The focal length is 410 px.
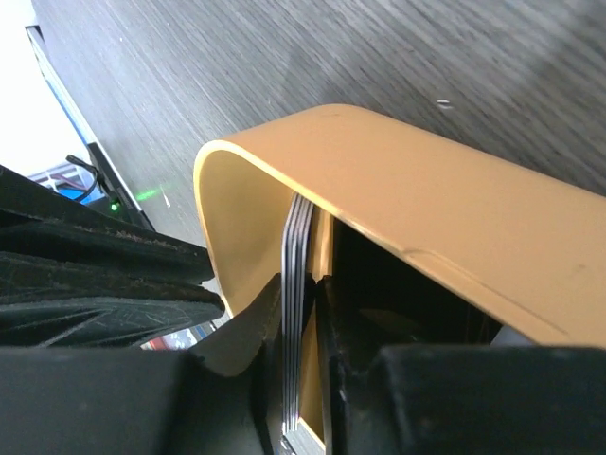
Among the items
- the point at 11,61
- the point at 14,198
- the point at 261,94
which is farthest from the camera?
the point at 11,61

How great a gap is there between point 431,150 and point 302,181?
32 mm

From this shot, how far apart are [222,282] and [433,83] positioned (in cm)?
9.4

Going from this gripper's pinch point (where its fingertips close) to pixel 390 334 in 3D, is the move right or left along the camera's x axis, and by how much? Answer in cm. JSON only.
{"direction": "right", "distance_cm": 2.0}

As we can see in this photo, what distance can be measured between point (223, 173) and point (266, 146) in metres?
0.032

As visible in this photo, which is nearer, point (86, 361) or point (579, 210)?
point (86, 361)

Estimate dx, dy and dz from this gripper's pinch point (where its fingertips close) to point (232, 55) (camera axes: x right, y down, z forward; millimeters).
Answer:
(-27, -88, 14)

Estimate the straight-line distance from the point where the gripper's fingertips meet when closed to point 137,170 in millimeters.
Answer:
294

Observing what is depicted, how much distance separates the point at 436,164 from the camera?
7.9 centimetres

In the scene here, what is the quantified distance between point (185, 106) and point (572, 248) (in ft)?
0.683

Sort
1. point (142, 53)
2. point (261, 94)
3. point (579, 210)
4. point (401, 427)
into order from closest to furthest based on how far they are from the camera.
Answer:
point (401, 427) → point (579, 210) → point (261, 94) → point (142, 53)

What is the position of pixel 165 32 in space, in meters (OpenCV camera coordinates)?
(-0.069, -0.098, 0.206)

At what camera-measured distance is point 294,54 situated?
0.132 metres

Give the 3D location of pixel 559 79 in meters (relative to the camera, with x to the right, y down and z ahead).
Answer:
(0.047, -0.027, 0.074)

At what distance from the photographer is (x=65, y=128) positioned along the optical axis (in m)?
0.690

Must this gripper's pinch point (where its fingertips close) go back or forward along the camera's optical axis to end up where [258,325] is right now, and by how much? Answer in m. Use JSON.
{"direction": "back", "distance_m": 0.056}

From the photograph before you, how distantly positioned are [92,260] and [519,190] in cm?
12.8

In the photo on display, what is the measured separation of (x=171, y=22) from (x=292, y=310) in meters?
0.160

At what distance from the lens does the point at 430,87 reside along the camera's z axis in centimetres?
9.7

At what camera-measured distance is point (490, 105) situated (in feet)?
0.284

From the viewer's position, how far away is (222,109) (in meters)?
0.190

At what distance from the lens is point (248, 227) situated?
14.0 centimetres

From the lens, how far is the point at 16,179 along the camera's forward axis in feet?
0.411

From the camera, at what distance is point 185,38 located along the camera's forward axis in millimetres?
191

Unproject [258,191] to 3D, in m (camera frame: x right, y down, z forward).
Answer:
(-0.014, -0.011, 0.131)

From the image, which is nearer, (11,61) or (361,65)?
(361,65)

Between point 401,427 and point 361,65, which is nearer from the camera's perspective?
point 401,427
